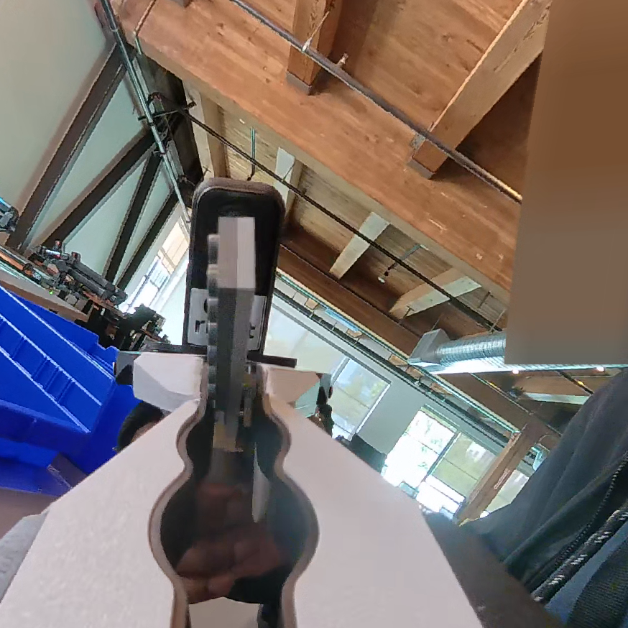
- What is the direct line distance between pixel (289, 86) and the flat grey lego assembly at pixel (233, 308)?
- 556.0cm
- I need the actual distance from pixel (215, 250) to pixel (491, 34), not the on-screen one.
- 443.6cm
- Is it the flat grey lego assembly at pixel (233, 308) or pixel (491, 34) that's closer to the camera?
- the flat grey lego assembly at pixel (233, 308)
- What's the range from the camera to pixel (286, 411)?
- 12.2cm
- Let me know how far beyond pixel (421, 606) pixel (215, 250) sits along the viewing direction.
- 4.7cm
